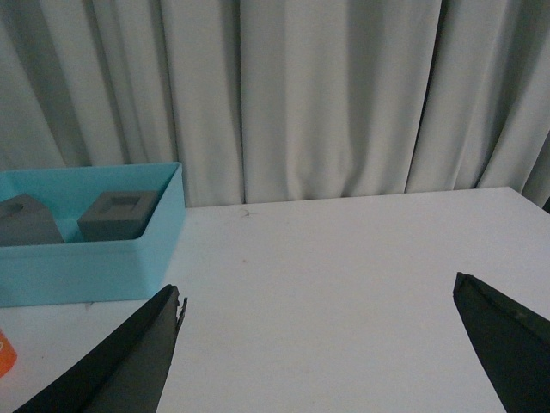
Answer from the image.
[request] How far left or right should I steer the arm to line up with the orange cylinder seen at [9, 352] (centimetres)?
[reply] 30.0 left
[request] I need the distance from the fingertips to the blue box seen at [104, 281]. Use centimetres.
[reply] 41.5
[request] Measure how far the orange cylinder seen at [9, 352] sits above or below the gripper's centerline in the wrist view. Use centimetres.
[reply] 25.1 down
[request] What is the forward (approach-axis) distance from the jaw tips to the orange cylinder seen at [9, 352] (centimetres)?
[reply] 16.7
